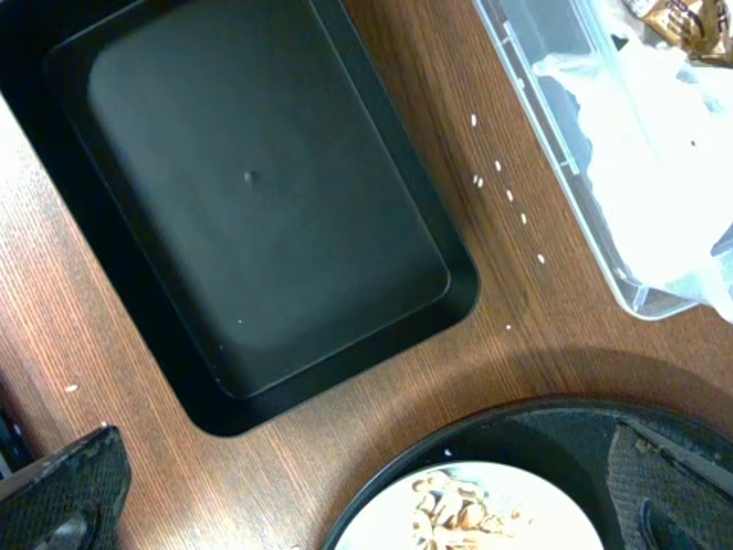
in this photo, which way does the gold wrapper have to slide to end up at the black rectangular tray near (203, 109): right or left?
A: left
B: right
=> A: left
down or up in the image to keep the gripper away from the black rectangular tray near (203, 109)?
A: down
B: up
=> A: down
